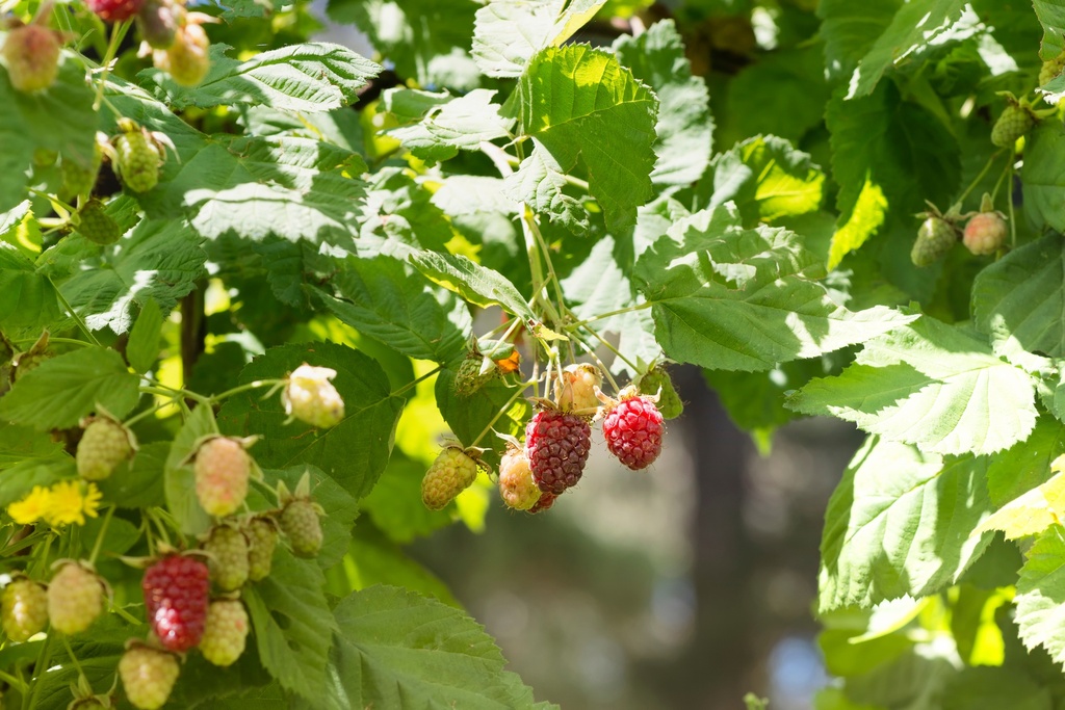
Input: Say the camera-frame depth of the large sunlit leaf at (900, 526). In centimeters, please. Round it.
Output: 58 centimeters
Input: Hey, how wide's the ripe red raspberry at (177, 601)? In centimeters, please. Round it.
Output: 2 centimeters
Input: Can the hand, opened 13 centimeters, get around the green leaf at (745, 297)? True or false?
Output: true
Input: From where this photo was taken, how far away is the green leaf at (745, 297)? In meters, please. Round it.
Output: 0.55 meters
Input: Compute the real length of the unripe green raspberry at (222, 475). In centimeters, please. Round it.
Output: 2 centimeters
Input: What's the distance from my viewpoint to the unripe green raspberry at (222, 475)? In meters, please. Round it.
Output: 0.41 meters
